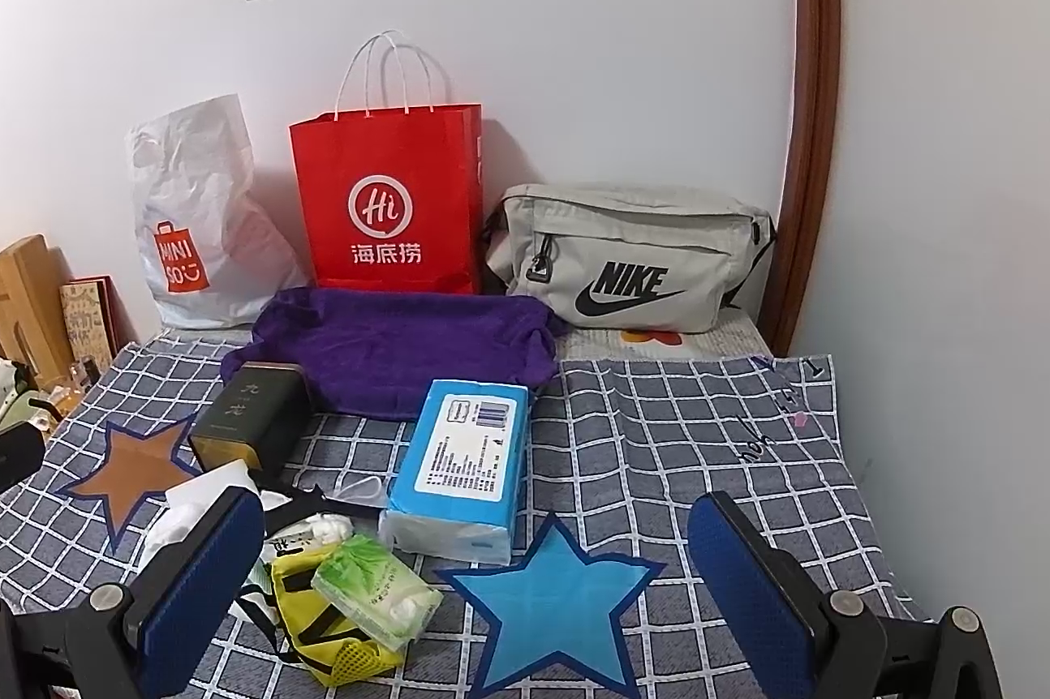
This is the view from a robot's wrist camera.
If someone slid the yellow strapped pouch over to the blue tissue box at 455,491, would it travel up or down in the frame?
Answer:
Up.
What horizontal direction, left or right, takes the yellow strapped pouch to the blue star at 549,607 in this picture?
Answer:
Right.
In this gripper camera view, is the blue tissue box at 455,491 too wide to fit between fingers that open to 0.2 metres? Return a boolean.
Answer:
False
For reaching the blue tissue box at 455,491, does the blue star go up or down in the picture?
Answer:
Up.
